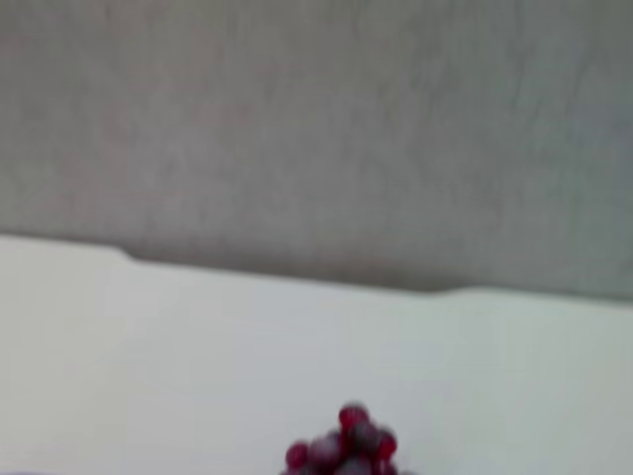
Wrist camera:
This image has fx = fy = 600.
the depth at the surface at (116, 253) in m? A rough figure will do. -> 0.69
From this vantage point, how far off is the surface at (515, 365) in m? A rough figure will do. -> 0.48
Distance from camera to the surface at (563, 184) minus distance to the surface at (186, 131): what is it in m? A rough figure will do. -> -0.08
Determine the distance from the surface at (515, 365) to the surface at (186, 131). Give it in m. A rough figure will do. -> 0.37
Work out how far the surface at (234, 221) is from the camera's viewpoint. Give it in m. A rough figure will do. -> 0.63
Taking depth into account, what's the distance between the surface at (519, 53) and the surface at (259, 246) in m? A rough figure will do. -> 0.31
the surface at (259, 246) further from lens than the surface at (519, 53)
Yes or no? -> Yes
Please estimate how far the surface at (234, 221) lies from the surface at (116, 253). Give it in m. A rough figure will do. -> 0.16
